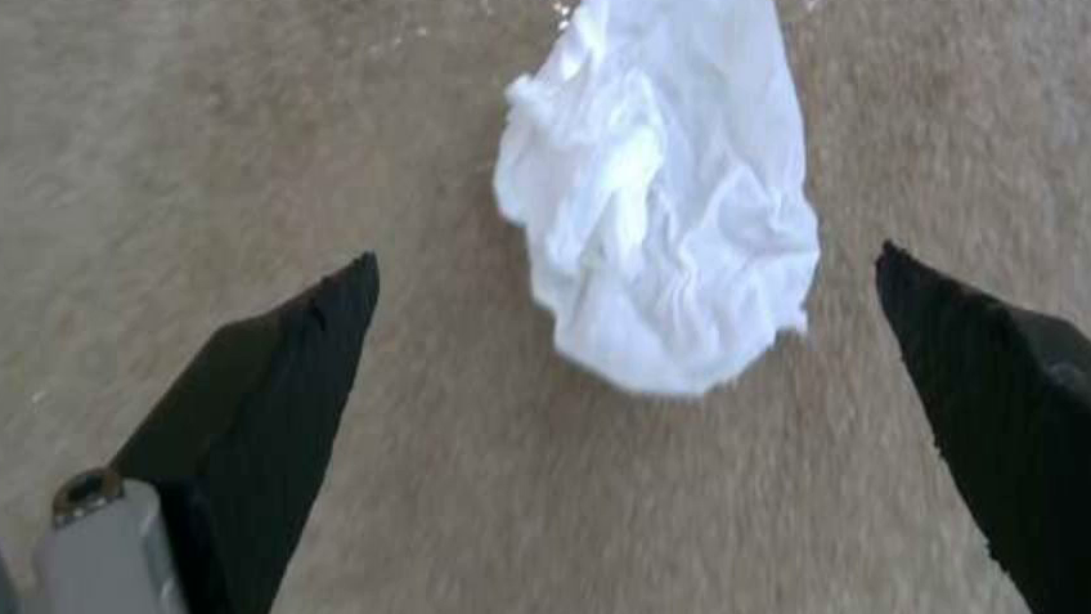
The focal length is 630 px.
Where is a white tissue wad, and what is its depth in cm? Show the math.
Position in the image: (651, 167)
Edge pixels: (494, 175), (798, 104)
Apparent span = √((798 - 494)² + (175 - 104)²) = 312 px
True span ≈ 8.4 cm
Depth = focal length × true span / apparent span = 630 × 8.4 / 312 = 17.0 cm
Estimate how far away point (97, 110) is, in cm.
19.0
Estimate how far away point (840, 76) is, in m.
0.188
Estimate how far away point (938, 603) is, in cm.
16.1
